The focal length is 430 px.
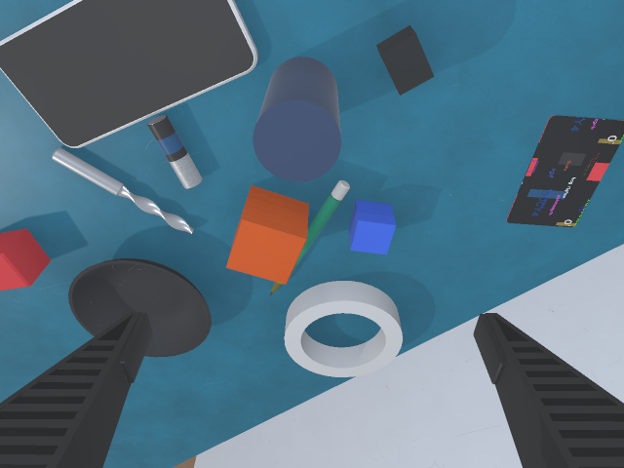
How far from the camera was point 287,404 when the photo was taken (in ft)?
1.60

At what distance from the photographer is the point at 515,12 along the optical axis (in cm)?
24.2

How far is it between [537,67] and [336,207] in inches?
6.09

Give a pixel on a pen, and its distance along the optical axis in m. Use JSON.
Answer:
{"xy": [321, 220], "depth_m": 0.321}

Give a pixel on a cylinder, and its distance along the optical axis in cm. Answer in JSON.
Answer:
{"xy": [299, 121], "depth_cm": 20.6}

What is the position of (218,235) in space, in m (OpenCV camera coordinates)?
(-0.075, 0.001, 0.343)

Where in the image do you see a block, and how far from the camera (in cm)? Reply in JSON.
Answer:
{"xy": [405, 59], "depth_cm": 23.9}

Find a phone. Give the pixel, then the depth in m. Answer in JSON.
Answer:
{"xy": [124, 60], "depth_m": 0.255}

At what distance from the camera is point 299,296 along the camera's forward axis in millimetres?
379

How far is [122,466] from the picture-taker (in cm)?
59.0

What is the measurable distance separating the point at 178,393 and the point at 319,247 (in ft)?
0.87

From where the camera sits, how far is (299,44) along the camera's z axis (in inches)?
10.03

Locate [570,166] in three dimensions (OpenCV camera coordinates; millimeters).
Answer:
(181, -47, 298)

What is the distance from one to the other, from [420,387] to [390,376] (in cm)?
6.9

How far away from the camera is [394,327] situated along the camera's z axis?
1.209ft

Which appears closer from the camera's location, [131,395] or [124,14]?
[124,14]

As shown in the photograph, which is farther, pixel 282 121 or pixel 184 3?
pixel 184 3

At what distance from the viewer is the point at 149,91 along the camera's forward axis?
10.46 inches

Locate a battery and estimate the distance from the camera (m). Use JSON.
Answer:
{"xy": [175, 151], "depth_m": 0.284}

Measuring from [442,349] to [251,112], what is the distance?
1.875 ft

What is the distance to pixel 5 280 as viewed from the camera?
1.086 ft

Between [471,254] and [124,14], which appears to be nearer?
[124,14]
